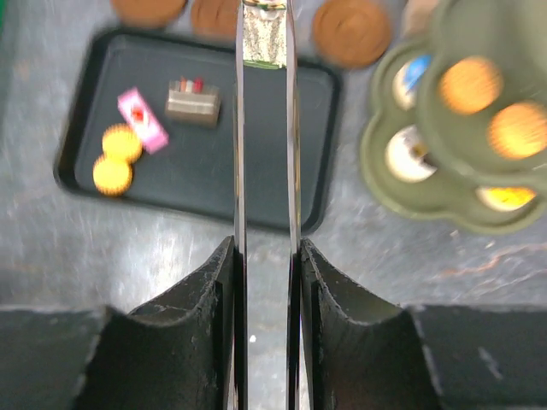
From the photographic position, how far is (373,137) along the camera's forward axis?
1.429ft

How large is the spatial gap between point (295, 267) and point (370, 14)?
467 millimetres

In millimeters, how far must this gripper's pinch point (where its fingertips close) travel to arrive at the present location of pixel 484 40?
250

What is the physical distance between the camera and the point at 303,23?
47.2cm

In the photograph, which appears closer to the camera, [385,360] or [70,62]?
[385,360]

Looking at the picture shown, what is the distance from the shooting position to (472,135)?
301 mm

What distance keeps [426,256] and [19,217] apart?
529mm

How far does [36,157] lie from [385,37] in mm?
499

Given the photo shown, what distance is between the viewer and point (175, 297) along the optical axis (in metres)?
0.085

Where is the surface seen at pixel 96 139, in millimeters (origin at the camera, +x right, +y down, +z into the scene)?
(-235, -89, 445)

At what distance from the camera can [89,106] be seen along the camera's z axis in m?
0.446

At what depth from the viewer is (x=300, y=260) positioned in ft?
0.391

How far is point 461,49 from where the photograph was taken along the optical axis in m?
0.291

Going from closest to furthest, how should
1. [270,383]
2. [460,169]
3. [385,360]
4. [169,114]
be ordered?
[385,360], [460,169], [270,383], [169,114]

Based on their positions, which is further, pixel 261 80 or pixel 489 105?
pixel 261 80

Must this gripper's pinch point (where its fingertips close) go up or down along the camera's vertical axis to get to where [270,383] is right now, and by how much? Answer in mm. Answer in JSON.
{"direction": "down", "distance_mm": 197}

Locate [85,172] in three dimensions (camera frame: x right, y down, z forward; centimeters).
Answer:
(-24.5, -4.4, 43.7)

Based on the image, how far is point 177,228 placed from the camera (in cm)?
42.9

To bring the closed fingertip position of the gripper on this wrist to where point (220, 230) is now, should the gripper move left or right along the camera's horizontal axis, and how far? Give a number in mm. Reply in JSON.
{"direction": "left", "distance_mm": 64}

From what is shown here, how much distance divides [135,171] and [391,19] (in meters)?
0.417

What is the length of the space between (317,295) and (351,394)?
0.035 meters

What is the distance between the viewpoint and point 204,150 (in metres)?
0.444

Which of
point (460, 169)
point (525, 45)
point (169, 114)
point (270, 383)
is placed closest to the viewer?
point (525, 45)

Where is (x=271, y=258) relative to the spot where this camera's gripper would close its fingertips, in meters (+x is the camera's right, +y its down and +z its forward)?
(0.001, 0.048, 0.275)

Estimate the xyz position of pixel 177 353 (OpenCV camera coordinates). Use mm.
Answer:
(-14, 21, 49)

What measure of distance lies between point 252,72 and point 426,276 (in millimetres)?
355

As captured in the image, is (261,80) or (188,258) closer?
(188,258)
